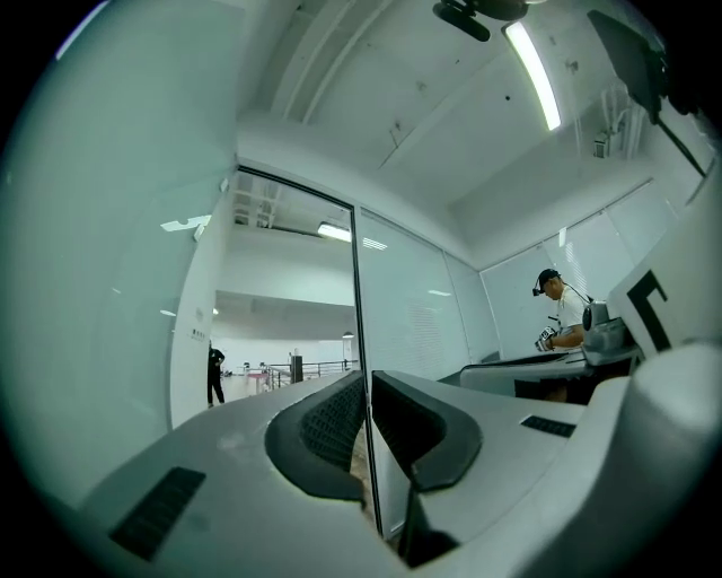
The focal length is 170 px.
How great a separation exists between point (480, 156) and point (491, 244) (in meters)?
1.45

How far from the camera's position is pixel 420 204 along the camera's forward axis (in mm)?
2083

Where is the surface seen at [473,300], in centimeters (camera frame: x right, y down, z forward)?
(146.7, 17.9, 205.2)

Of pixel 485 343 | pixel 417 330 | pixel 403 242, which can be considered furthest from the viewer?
pixel 485 343

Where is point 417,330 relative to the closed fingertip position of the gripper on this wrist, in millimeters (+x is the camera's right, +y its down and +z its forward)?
(397, 264, 1104)

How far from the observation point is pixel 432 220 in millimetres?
2124

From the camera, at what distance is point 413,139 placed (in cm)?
161.2

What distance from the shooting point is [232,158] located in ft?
2.53

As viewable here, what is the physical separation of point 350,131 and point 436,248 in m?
1.75

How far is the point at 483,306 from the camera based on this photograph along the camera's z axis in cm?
223.2

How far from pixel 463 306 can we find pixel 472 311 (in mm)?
258

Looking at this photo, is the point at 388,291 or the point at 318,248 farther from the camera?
the point at 318,248

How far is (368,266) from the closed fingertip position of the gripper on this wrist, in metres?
1.04

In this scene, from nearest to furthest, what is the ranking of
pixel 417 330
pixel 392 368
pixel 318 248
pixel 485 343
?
pixel 392 368
pixel 417 330
pixel 485 343
pixel 318 248

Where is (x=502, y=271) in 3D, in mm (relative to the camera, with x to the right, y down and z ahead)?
(2290, -264, 2352)

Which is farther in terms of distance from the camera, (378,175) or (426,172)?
(426,172)

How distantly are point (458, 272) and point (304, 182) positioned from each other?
6.569ft

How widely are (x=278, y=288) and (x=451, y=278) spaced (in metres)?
2.43

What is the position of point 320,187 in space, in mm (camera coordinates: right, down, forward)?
(-308, -724, 1118)

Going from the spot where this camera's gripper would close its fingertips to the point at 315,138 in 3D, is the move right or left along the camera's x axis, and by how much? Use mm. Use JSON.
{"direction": "left", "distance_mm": 482}

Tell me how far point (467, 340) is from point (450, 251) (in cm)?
115.9

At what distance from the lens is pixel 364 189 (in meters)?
1.45

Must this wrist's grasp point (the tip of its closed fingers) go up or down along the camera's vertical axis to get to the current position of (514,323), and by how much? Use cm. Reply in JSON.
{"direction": "down", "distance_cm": 50.3}

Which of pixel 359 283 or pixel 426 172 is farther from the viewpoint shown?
pixel 426 172

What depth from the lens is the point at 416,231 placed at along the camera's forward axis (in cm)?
169.3

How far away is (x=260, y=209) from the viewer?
2142mm

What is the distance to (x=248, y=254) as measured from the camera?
2.33 m
